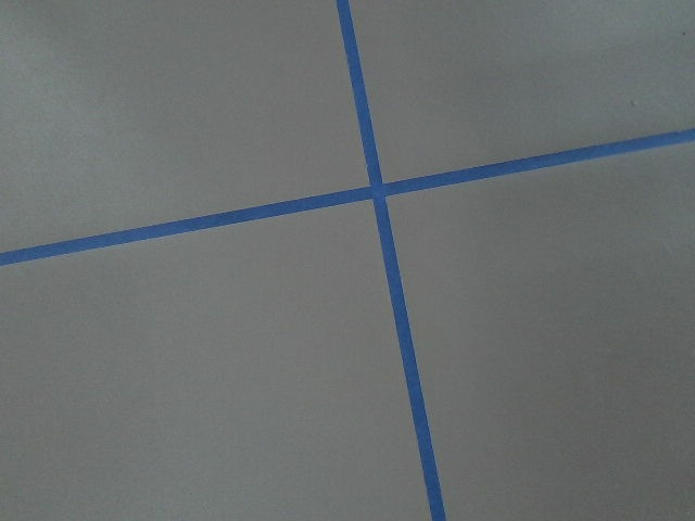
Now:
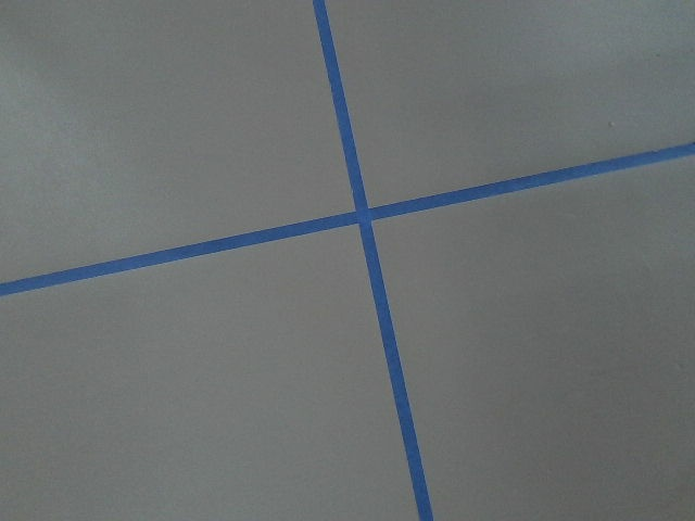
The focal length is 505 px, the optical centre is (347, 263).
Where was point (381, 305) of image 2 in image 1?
[394, 283]
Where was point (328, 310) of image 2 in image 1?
[339, 287]
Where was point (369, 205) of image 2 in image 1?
[384, 180]
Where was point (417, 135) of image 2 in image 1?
[434, 110]
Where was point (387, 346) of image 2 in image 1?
[398, 325]
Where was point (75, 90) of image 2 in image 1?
[85, 57]
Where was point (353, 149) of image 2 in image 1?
[368, 123]
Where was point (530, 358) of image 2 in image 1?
[545, 340]
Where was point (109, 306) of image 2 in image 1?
[115, 277]
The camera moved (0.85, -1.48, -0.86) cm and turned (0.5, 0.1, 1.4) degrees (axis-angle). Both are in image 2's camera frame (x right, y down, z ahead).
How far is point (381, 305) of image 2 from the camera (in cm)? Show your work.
Match in image 1: (394, 283)
Lens distortion: small
Corrected for the turn = (394, 283) rotated by (-0.5, -0.1, -1.4) degrees = (394, 286)
Parallax in y = 286 - 305 = -19 px
Pixels from centre = 286 - 263 = 23 px
Depth = (focal length * move down - pixels from centre * move ahead) / parallax = (505 * (-1.48) - 23 * (-0.86)) / (-19) = (-747.4 - (-19.78)) / (-19) = -727.62 / (-19) = 38.3 cm
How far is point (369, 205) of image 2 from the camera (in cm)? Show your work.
Match in image 1: (384, 180)
Lens distortion: small
Corrected for the turn = (384, 180) rotated by (-0.5, -0.1, -1.4) degrees = (381, 184)
Parallax in y = 184 - 205 = -21 px
Pixels from centre = 184 - 263 = -79 px
Depth = (focal length * move down - pixels from centre * move ahead) / parallax = (505 * (-1.48) - (-79) * (-0.86)) / (-21) = (-747.4 - 67.94) / (-21) = -815.34 / (-21) = 38.8 cm
